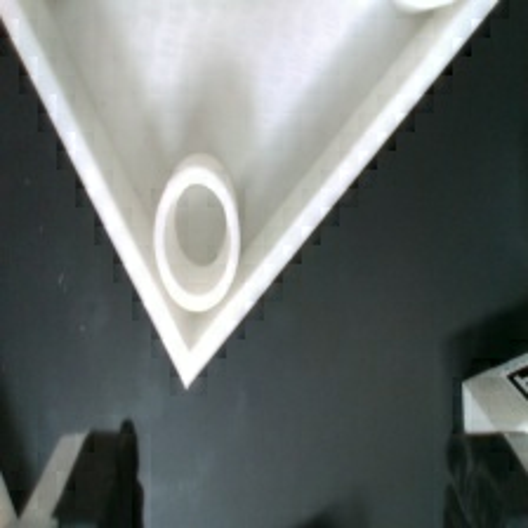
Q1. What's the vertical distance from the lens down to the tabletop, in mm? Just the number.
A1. 171

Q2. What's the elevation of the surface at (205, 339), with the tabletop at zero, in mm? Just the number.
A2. 31

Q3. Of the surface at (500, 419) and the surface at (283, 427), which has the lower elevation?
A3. surface at (283, 427)

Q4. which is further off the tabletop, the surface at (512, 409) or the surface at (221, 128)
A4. surface at (512, 409)

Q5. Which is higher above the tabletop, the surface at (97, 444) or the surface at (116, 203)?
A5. surface at (97, 444)

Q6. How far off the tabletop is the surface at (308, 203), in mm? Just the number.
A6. 30

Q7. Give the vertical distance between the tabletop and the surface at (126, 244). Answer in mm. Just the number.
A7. 30

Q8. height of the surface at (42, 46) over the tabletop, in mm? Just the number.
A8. 28

